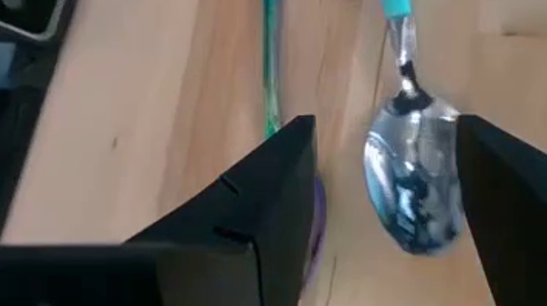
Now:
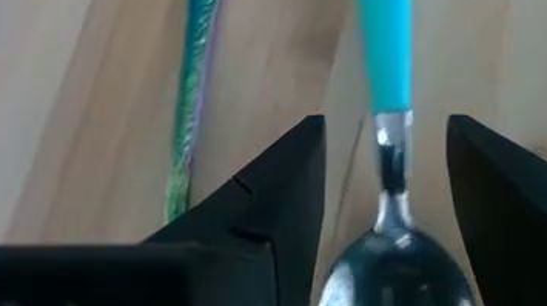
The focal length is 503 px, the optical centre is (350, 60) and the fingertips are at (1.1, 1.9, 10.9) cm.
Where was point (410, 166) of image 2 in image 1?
[417, 52]
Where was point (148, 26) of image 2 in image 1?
out of view
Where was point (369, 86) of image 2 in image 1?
[382, 6]
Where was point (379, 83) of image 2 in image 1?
[388, 3]
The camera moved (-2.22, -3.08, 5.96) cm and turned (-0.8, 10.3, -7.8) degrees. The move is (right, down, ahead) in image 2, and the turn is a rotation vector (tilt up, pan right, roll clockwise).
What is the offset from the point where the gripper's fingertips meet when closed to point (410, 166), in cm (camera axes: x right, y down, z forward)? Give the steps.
Same point in image 1: (417, 52)
Lens distortion: small
Without the rotation = (417, 52) rotated by (0.8, -10.3, 7.8) degrees = (327, 48)
Disparity in y = 48 - 166 = -118 px
Pixels from centre = 48 - 60 = -12 px
Depth = (focal length × move down - pixels from centre × move ahead) / disparity = (503 × (-3.08) - (-12) × 5.96) / (-118) = (-1549.24 - (-71.52)) / (-118) = -1477.72 / (-118) = 12.5 cm
Right of the camera = (x - centre x) × depth / focal length = (410 - 350) × 12.5 / 503 = 1.5 cm
Down from the camera = (y - centre y) × depth / focal length = (166 - 60) × 12.5 / 503 = 2.6 cm
Offset = (right, down, depth) - fingertips = (1.5, 2.6, 12.5) - (1.1, 1.9, 10.9) = (0.4, 0.7, 1.6) cm
Would the fingertips close on that exact spot? maybe
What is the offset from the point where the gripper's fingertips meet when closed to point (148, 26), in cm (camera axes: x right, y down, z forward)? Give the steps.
Same point in image 1: out of view, so can't triangulate
Depth by eye ≈ 14.0 cm
Right of the camera = (x - centre x) × depth / focal length = (148 - 350) × 14.0 / 503 = -5.6 cm
Down from the camera = (y - centre y) × depth / focal length = (26 - 60) × 14.0 / 503 = -0.9 cm
Offset = (right, down, depth) - fingertips = (-5.6, -0.9, 14.0) - (1.1, 1.9, 10.9) = (-6.7, -2.8, 3.1) cm
Would the fingertips close on that exact spot? no
